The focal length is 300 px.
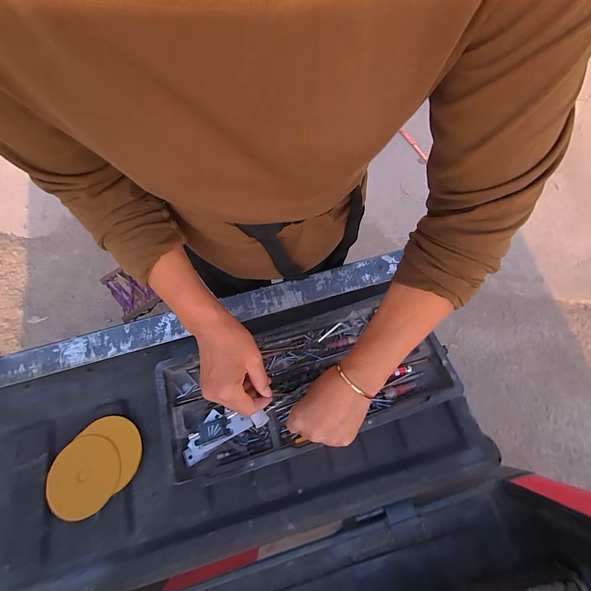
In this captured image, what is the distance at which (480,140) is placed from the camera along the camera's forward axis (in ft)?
0.723

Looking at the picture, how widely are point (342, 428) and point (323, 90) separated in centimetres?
33.5

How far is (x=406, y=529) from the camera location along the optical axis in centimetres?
44.0

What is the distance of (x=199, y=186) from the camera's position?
0.823ft

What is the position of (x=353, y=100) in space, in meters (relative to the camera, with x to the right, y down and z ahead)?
(0.038, -0.127, 0.193)

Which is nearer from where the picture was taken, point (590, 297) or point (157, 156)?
point (157, 156)

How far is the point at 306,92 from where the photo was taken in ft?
0.583

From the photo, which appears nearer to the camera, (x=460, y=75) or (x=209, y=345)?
(x=460, y=75)

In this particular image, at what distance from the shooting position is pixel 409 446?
0.435 meters

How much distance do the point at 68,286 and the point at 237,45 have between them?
5.462ft

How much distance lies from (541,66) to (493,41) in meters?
0.033

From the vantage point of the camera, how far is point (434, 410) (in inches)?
17.79

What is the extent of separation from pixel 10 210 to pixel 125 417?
1757mm

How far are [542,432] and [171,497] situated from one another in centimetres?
135.2

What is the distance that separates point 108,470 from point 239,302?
30.8cm

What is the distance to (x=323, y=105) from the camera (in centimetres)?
18.9

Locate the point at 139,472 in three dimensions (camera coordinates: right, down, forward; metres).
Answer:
(-0.226, 0.257, 0.430)

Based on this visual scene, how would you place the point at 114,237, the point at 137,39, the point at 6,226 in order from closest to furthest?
the point at 137,39 → the point at 114,237 → the point at 6,226

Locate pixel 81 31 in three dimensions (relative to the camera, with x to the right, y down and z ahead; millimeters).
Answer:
(-105, -129, 145)

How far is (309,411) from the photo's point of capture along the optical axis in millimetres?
354

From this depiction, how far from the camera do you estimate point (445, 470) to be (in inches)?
16.31

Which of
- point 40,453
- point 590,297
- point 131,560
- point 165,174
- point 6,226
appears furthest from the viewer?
point 6,226

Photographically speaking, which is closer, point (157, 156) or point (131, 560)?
point (157, 156)
